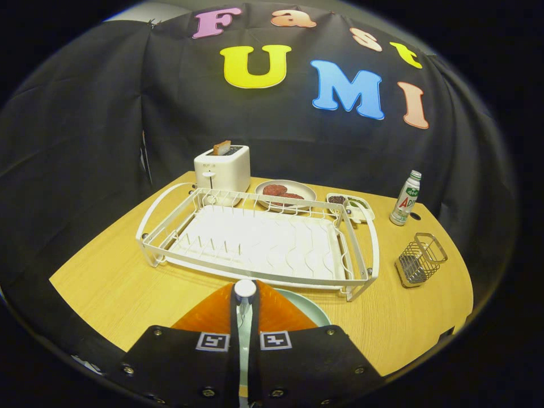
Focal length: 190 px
The range from the camera to the bottle at x=406, y=198 is 47 cm.
Of the surface at x=104, y=129 and the surface at x=173, y=260, the one farther from the camera is the surface at x=104, y=129.
The depth of the surface at x=114, y=200 exceeds that of the white dish rack at x=259, y=241 by 25 cm.
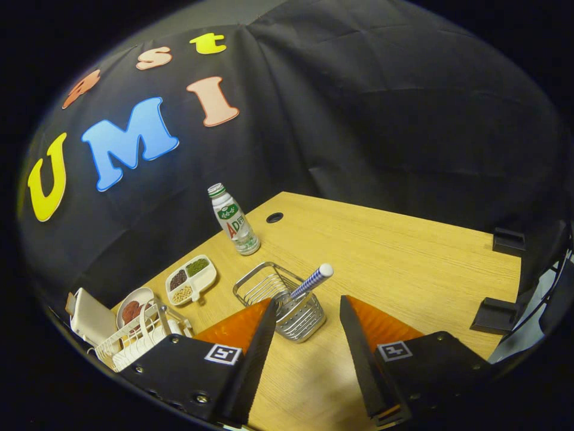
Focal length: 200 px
The range from the camera to the small drink bottle at x=234, y=219 is 43 cm.
Of the wooden table at x=399, y=257 and the surface at x=364, y=179, the one farther from the camera is the surface at x=364, y=179.
The depth of the surface at x=147, y=228 exceeds that of the surface at x=421, y=137 by 10 cm.
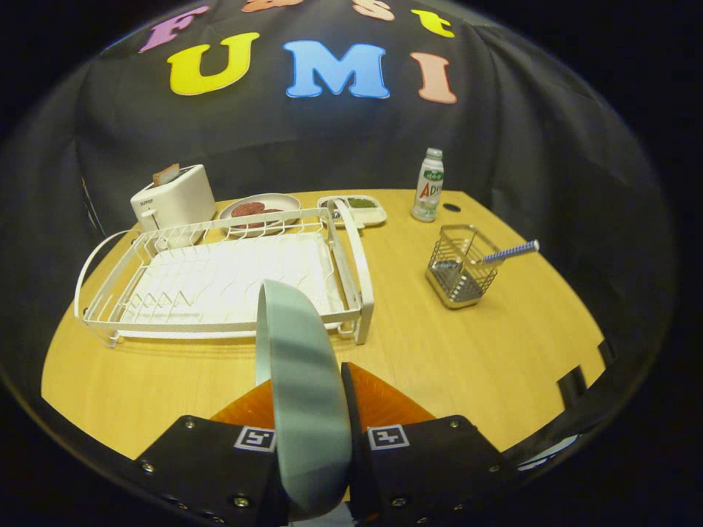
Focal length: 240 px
The range from the camera to the wooden table at x=474, y=351 is 26 cm.
Of the surface at x=435, y=135 and the surface at x=227, y=210, the one farther from the camera is the surface at x=435, y=135.
The depth of the surface at x=425, y=266 exceeds that of the surface at x=316, y=300 by 9 cm.
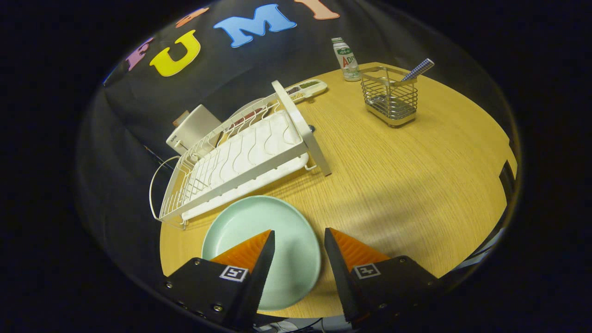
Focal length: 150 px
The range from the camera to the dish rack at x=240, y=157 is 35 cm.
Of the plate at x=273, y=222 and the surface at x=367, y=141, the one farther from the camera is the surface at x=367, y=141.
The depth of the surface at x=270, y=77 exceeds that of the table at x=416, y=185 by 46 cm.
